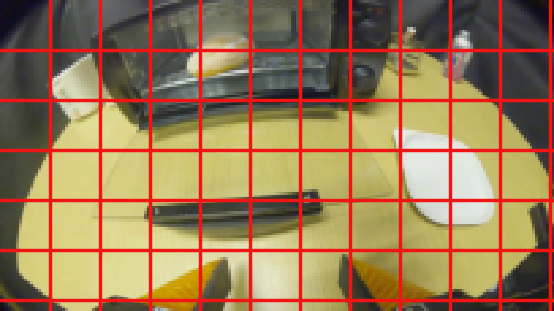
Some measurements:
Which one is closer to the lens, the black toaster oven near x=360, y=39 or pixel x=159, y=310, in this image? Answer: pixel x=159, y=310
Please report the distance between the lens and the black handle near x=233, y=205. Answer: 5.8 inches
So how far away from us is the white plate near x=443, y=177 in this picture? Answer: 7.9 inches
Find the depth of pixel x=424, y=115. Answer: 11.6 inches
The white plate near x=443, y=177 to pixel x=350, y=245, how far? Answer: 6.0 inches
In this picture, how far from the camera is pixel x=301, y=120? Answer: 10.7 inches
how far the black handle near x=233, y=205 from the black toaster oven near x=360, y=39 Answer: 9.2 inches
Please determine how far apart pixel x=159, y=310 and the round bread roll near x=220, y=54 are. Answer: 9.6 inches
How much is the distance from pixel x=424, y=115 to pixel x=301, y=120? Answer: 8.5 inches
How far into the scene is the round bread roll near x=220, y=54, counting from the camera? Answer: 7.9 inches
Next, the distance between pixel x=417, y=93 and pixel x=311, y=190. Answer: 13.3 inches
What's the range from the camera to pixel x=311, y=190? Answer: 7.8 inches
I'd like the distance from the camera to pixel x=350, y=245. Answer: 6.2 inches
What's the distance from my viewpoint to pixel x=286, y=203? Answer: 5.8 inches
